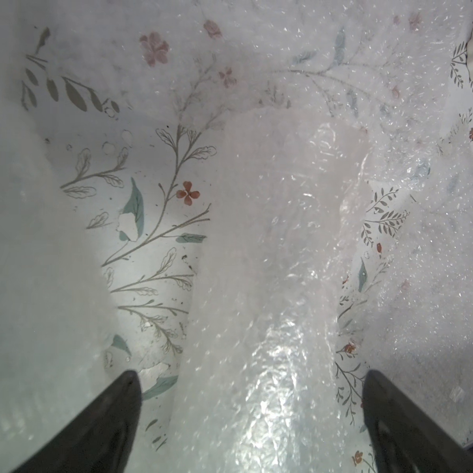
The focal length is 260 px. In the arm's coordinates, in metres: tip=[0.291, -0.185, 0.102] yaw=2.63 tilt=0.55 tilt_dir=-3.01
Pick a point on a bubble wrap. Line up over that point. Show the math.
Bubble wrap: pixel (254, 419)
Going straight down, the gripper lands at: (193, 294)
Offset right in the picture ≈ 0.010 m
Offset up in the picture ≈ -0.037 m
Picture right, in the arm's axes = (cos(yaw), sin(yaw)) = (cos(2.63), sin(2.63)) = (-0.872, 0.490)
Picture up, in the arm's axes = (-sin(yaw), cos(yaw)) = (-0.490, -0.872)
Move = offset right × picture right + offset up × picture up = 0.010 × (-0.872, 0.490) + (-0.037) × (-0.490, -0.872) = (0.009, 0.037) m
Target = tip + move = (0.291, -0.185) + (0.009, 0.037) = (0.300, -0.148) m
Length of the move = √(0.009² + 0.037²) = 0.038 m
Lined up already (within 0.02 m)? 0.038 ≥ 0.02, so no
